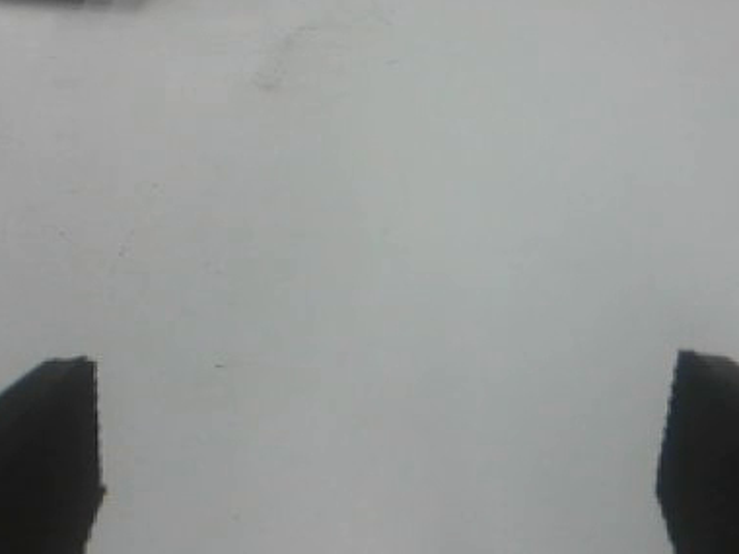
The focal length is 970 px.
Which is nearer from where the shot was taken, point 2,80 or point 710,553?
point 710,553

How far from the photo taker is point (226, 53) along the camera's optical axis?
0.504m

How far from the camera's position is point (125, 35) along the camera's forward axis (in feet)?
1.659

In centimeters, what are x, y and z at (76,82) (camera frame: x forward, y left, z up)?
(48.4, 14.7, 9.8)

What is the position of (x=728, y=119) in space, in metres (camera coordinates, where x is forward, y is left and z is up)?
(0.503, -0.188, 0.083)

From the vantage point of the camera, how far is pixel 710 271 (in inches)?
17.58

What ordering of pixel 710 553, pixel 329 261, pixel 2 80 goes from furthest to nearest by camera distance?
pixel 2 80, pixel 329 261, pixel 710 553

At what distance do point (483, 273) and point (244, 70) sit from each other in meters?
0.168

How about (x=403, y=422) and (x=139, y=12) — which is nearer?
(x=403, y=422)

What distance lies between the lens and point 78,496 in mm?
114

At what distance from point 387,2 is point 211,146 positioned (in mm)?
144

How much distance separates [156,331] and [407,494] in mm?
123

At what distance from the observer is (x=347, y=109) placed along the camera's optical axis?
0.487m

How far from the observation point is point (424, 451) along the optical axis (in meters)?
0.387

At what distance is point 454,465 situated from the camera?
0.384m

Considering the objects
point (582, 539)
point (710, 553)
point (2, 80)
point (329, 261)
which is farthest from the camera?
point (2, 80)

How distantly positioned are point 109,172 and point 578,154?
228 millimetres

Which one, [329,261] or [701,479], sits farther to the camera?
[329,261]

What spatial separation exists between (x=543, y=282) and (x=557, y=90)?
126 mm

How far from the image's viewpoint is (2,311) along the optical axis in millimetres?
409

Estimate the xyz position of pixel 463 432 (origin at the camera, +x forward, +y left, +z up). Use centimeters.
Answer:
(39.2, -3.7, -6.1)

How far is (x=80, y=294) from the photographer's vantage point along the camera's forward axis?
416 millimetres

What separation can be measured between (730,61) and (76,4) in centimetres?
36.0
